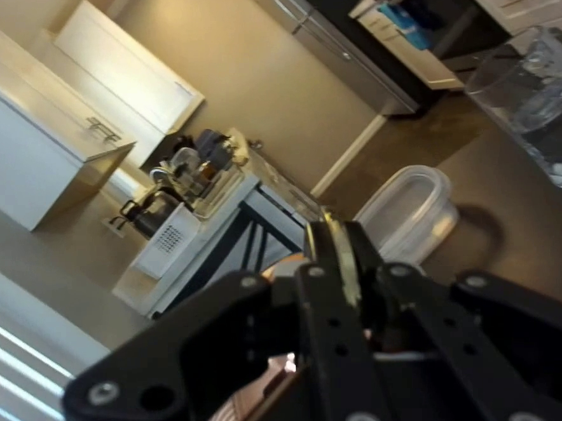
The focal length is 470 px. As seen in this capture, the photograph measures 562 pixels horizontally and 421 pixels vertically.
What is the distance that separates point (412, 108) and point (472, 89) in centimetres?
344.6

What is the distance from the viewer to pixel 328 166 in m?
4.464

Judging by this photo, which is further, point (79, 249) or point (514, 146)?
point (79, 249)

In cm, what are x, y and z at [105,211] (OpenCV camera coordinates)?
(-92.0, 0.7, 239.6)

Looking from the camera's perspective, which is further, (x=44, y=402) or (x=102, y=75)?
(x=102, y=75)

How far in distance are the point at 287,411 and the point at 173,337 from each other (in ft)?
0.098

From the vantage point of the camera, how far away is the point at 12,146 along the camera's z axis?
1.590 metres

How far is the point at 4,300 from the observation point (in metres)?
1.322

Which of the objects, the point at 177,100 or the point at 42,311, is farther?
the point at 177,100

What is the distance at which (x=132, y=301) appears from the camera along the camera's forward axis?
1.714m

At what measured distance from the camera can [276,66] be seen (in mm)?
4231

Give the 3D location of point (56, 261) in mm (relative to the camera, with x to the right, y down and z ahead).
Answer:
(-793, 182, 1599)

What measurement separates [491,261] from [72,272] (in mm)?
1464

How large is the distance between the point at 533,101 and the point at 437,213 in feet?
0.650

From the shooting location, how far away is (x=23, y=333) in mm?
1274

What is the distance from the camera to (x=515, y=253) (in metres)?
0.519

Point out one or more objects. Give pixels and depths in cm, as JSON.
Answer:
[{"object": "narrow golden strip", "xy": [347, 261], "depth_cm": 14.3}]

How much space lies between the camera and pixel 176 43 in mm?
4082
